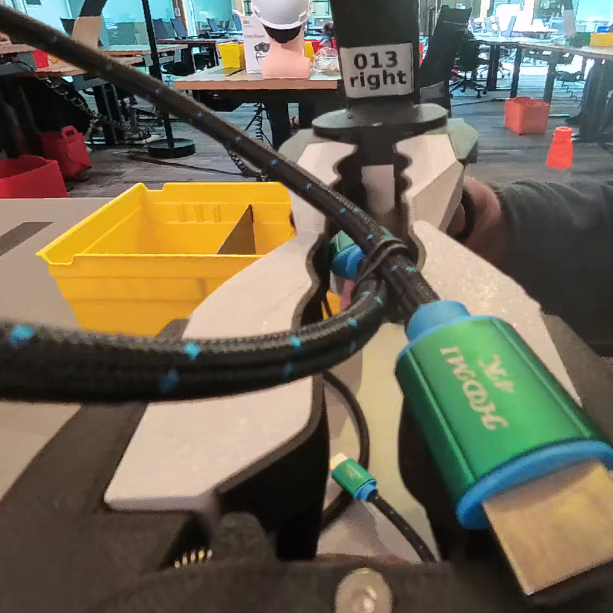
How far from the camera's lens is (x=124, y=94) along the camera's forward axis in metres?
4.393

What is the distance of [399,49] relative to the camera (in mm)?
242

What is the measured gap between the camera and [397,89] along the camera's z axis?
26.1 cm

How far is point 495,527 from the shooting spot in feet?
0.188

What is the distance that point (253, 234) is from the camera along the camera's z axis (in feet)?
2.112

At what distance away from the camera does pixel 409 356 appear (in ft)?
0.257

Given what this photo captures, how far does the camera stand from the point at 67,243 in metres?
0.500

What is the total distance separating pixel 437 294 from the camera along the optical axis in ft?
0.317

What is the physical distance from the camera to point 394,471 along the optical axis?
349 mm

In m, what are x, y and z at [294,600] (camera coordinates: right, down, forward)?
(0.000, 0.030, 0.052)
